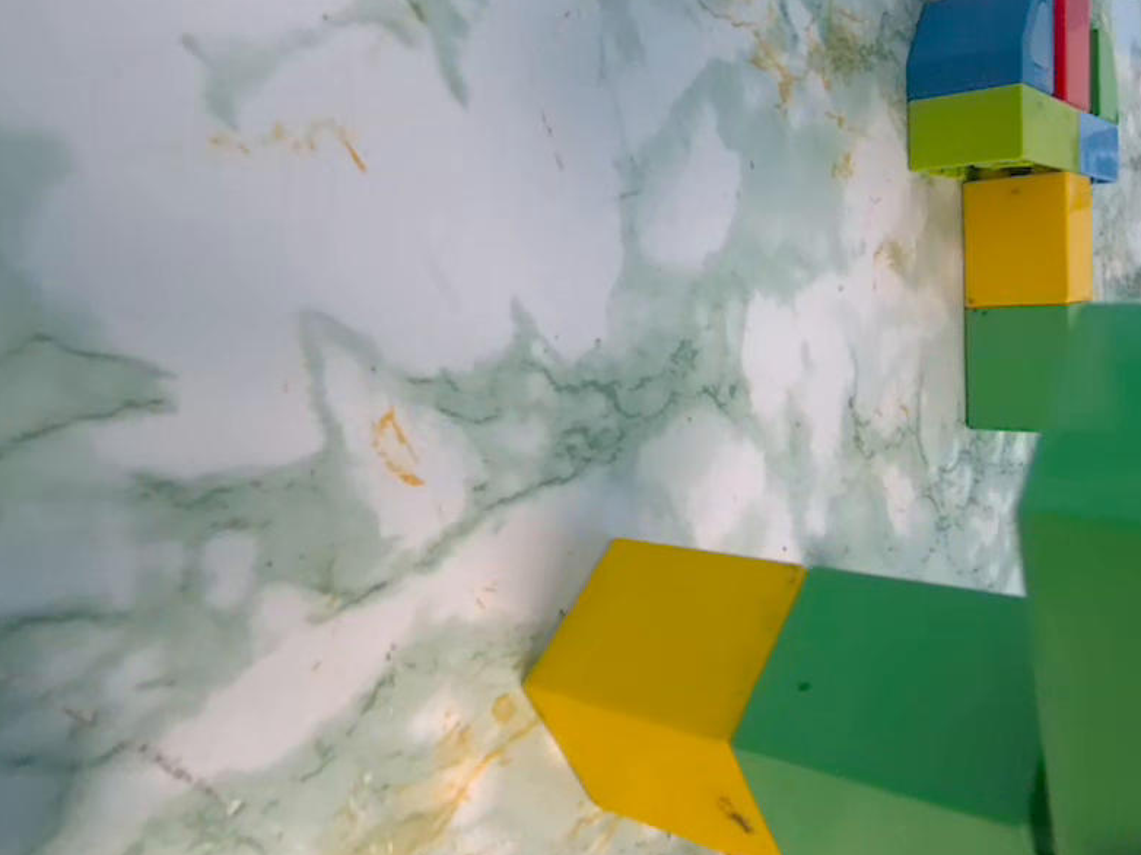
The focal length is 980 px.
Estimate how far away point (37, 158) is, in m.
0.101
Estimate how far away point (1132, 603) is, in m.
0.083
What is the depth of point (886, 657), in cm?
13.2
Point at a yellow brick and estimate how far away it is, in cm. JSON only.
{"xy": [650, 668], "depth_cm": 14.9}
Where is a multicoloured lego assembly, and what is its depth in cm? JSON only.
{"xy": [912, 741], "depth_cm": 12.2}
